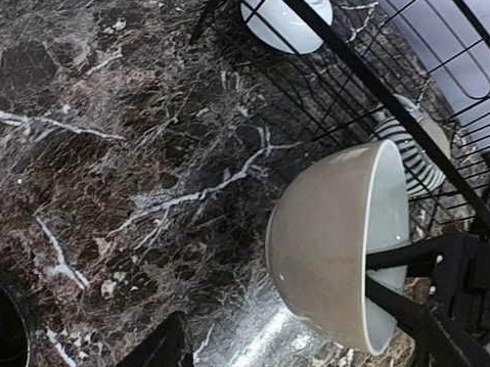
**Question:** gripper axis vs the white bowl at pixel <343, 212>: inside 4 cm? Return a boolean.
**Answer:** True

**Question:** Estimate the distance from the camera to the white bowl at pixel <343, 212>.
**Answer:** 16 cm.

